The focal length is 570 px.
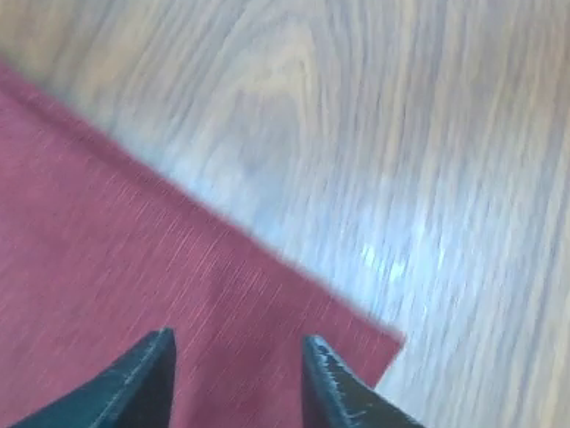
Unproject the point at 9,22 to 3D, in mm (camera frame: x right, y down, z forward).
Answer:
(-106, -73, 220)

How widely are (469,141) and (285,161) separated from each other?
0.234 ft

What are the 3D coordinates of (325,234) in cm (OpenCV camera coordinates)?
(1.5, 0.8, 21.4)

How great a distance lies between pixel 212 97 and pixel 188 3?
0.039 metres

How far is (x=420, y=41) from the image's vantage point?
0.230 meters

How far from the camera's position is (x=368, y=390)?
0.337 feet

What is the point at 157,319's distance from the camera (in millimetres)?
203

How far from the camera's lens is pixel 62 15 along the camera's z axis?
222mm

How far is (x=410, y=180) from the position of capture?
22.0 cm

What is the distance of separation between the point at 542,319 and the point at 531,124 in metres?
0.075

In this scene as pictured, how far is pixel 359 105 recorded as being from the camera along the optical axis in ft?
0.734

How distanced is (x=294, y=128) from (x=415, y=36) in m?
0.061

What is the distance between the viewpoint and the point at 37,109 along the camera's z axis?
0.214 meters

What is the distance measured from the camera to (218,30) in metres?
0.225

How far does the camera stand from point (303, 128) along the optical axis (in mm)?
221

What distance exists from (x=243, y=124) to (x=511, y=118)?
0.342 ft

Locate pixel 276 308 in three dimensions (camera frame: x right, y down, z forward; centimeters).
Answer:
(-0.3, 3.5, 20.8)

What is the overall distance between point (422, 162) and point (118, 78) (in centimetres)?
12.0
